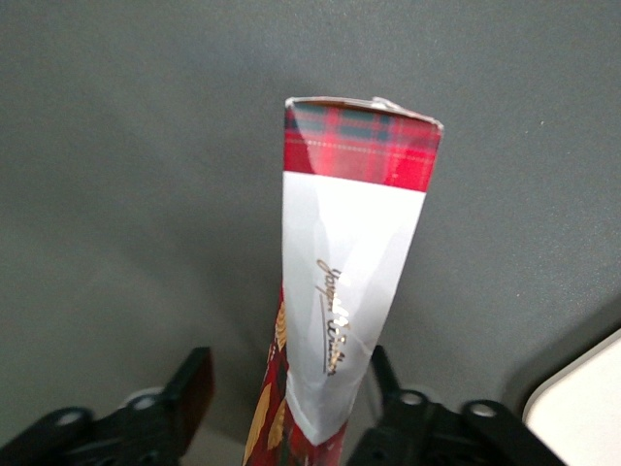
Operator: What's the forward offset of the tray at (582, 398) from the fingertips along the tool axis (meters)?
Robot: 0.041 m
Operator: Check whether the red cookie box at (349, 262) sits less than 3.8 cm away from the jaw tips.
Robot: no
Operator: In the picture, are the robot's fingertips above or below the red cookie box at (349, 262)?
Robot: below
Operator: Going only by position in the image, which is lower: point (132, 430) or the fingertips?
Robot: point (132, 430)
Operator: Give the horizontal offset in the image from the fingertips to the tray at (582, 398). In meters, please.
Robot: right 0.165 m
